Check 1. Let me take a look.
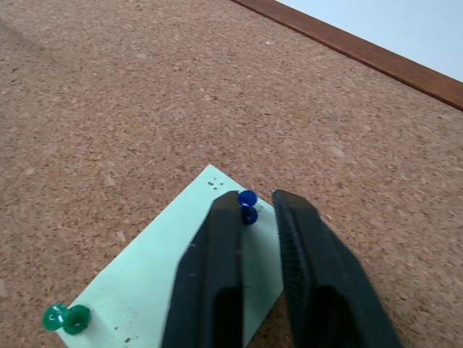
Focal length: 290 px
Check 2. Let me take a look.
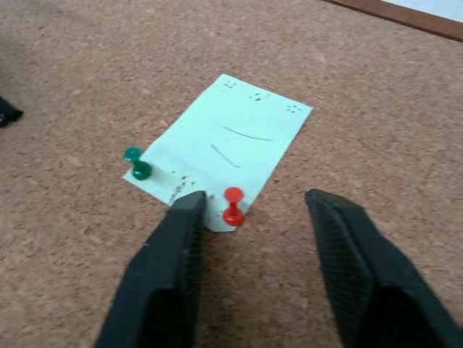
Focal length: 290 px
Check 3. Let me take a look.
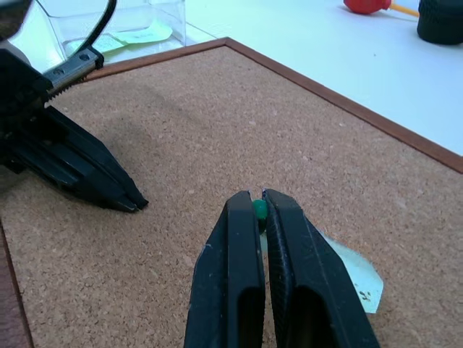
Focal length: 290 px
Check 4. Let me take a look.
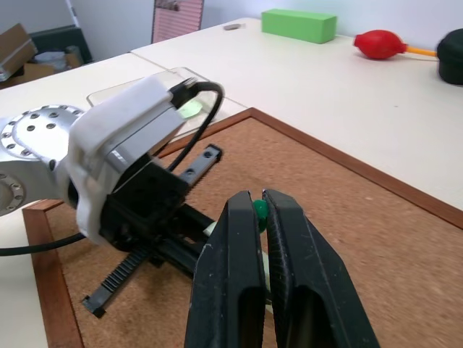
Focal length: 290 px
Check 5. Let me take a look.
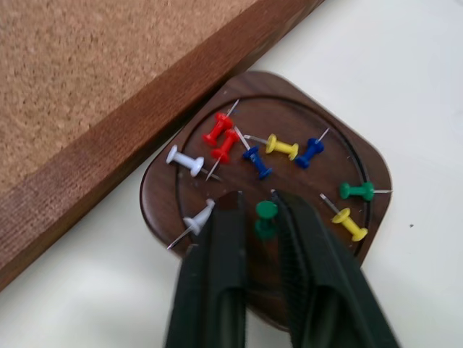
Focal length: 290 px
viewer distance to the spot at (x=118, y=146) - 10 cm
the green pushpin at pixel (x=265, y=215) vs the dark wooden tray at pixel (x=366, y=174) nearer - The green pushpin
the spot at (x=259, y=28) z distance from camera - 14 cm
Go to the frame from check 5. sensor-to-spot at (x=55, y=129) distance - 10 cm
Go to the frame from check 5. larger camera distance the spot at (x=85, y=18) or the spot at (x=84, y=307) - The spot at (x=85, y=18)
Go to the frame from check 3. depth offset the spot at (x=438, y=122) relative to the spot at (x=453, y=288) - 12 cm
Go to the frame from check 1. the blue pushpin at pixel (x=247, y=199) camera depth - 10 cm
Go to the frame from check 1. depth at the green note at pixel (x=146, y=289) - 9 cm
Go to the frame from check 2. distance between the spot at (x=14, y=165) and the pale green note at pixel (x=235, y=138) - 10 cm
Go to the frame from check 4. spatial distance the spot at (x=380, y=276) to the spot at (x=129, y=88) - 19 cm
